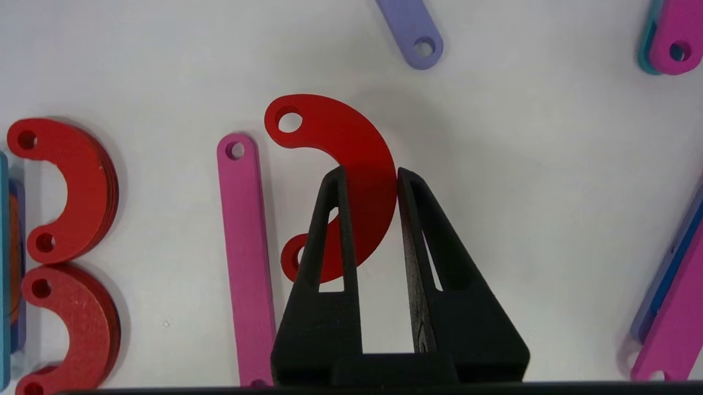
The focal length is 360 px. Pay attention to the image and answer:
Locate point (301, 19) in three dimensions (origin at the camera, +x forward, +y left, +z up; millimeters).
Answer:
(175, 23, 87)

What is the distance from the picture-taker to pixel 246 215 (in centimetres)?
17.0

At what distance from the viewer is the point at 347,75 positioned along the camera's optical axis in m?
0.17

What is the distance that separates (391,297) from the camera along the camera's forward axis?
0.17 m

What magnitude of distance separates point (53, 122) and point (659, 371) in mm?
303

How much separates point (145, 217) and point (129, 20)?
0.10m

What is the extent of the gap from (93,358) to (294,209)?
0.395 feet

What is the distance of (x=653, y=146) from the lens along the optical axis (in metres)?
0.17

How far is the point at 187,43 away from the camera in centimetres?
18.0

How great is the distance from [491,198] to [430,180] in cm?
3.1

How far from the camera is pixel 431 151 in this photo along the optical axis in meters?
0.17

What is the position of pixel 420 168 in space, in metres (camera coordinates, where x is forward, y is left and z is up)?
(0.174, -0.036, 0.013)

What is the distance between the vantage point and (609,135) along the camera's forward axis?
0.560 feet

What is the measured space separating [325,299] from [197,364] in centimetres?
13.5

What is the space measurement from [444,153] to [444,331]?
0.12m

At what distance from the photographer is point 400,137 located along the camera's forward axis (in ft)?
0.57

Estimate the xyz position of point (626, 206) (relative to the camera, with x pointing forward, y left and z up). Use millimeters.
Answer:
(169, -134, -6)

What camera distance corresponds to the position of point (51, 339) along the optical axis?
0.584ft
